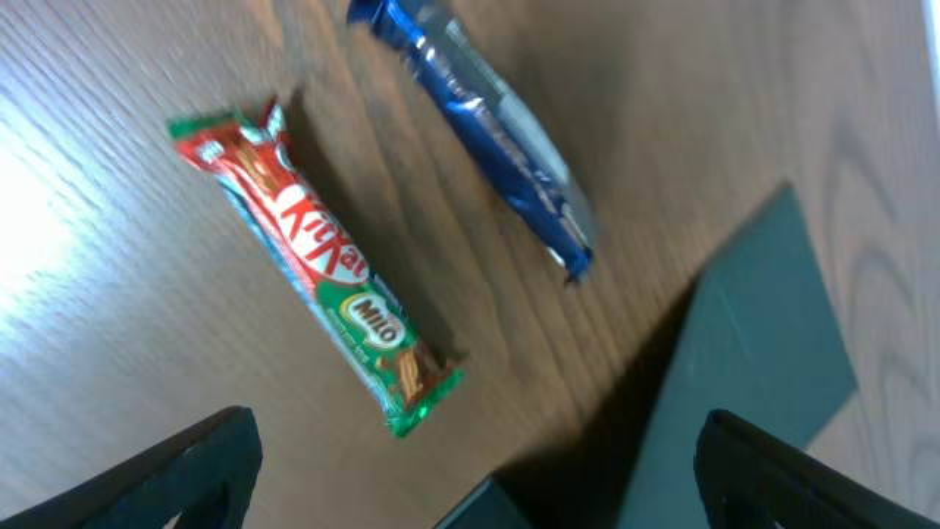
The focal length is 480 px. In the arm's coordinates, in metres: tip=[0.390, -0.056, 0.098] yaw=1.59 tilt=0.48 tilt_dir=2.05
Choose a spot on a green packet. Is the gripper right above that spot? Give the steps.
Green packet: pixel (237, 147)
Where the gripper would land: (370, 306)
Error right in the image ≈ -0.038 m
Error up in the image ≈ 0.055 m
Image right, in the arm's axes = (cos(yaw), sin(yaw)) = (cos(1.59), sin(1.59)) = (-0.019, 1.000)
Image up, in the arm's axes = (-sin(yaw), cos(yaw)) = (-1.000, -0.019)
Move = error right * image right + error up * image up = -0.038 * (-0.019, 1.000) + 0.055 * (-1.000, -0.019) = (-0.054, -0.039) m
Target = tip + move = (0.390, -0.056) + (-0.054, -0.039) = (0.336, -0.095) m
Distance to move = sqrt((-0.054)^2 + (-0.039)^2) = 0.067 m
Lined up (within 0.02 m)? 0.067 >= 0.02, so no
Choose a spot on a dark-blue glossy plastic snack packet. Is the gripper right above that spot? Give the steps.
Dark-blue glossy plastic snack packet: pixel (416, 27)
Where the gripper would land: (370, 306)
Error right in the image ≈ 0.018 m
Error up in the image ≈ 0.093 m
Image right, in the arm's axes = (cos(yaw), sin(yaw)) = (cos(1.59), sin(1.59)) = (-0.019, 1.000)
Image up, in the arm's axes = (-sin(yaw), cos(yaw)) = (-1.000, -0.019)
Move = error right * image right + error up * image up = 0.018 * (-0.019, 1.000) + 0.093 * (-1.000, -0.019) = (-0.093, 0.016) m
Target = tip + move = (0.390, -0.056) + (-0.093, 0.016) = (0.297, -0.040) m
Distance to move = sqrt((-0.093)^2 + 0.016^2) = 0.094 m
Lined up (within 0.02 m)? 0.094 >= 0.02, so no
